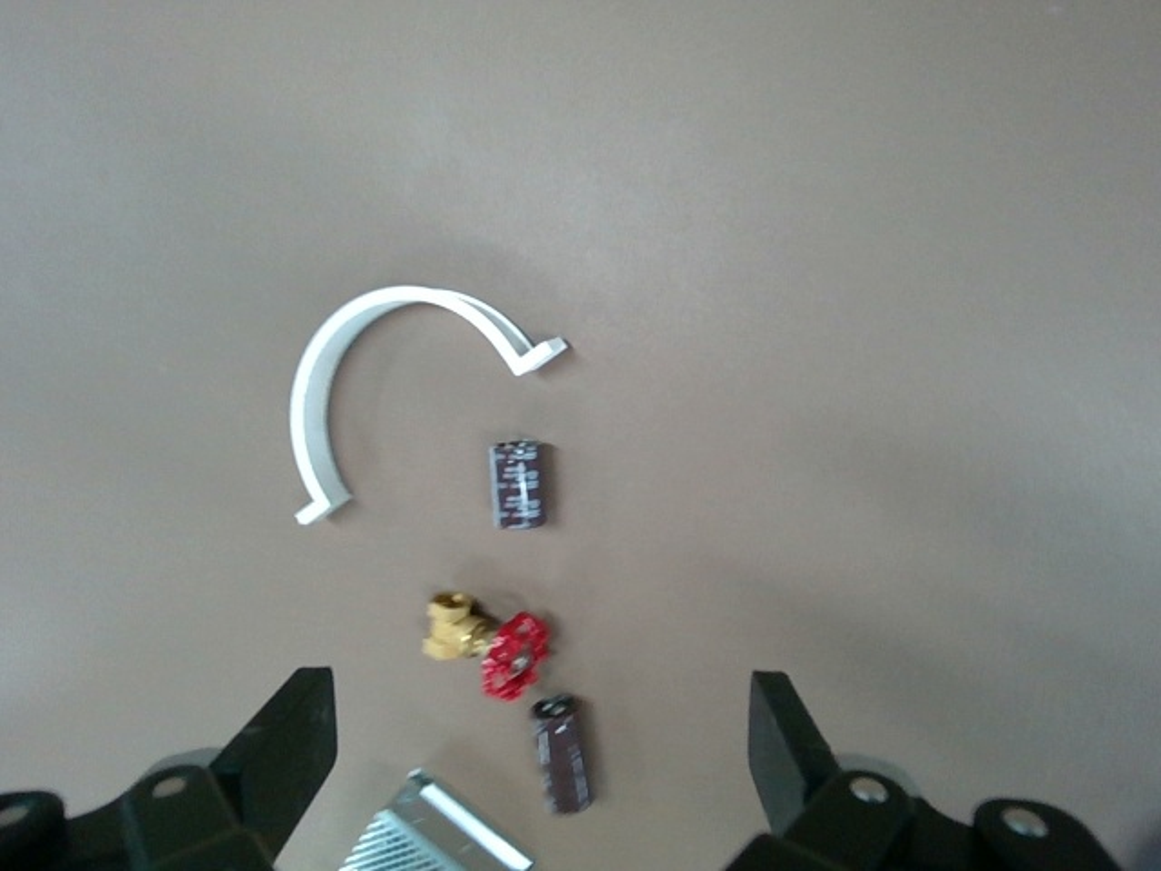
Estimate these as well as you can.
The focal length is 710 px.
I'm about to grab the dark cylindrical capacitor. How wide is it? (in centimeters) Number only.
3
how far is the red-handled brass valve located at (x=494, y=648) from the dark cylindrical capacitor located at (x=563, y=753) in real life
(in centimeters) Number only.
8
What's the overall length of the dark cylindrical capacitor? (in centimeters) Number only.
7
